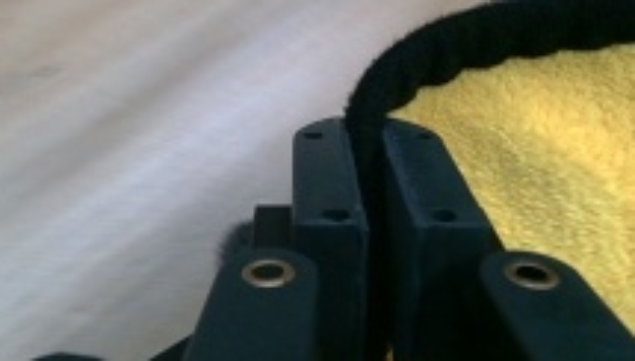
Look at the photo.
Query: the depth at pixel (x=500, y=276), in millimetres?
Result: 72
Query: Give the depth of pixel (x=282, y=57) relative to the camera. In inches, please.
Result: 7.1
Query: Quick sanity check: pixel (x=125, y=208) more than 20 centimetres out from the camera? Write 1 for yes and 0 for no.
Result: 0
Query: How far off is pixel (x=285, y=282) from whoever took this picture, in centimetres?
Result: 7.1
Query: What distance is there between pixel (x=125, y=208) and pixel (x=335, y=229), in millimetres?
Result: 86
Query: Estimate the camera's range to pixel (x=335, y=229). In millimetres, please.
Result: 79
